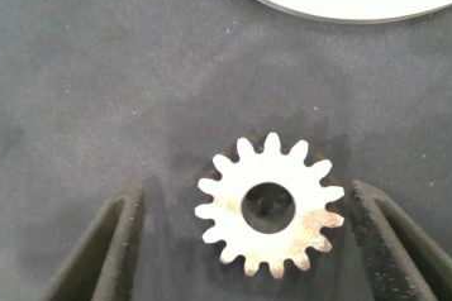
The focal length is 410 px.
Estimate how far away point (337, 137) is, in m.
0.131
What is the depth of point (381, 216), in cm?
10.2
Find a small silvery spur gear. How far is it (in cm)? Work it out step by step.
Position in the image: (269, 181)
Opposite edges: (269, 134), (269, 266)
Span in pixels = 266 − 134 = 132 px
Physical span ≈ 3.7 cm
Distance from the camera = focal length × physical span ÷ span in pixels = 410 × 3.7 ÷ 132 = 11.5 cm
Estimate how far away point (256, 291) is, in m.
0.147
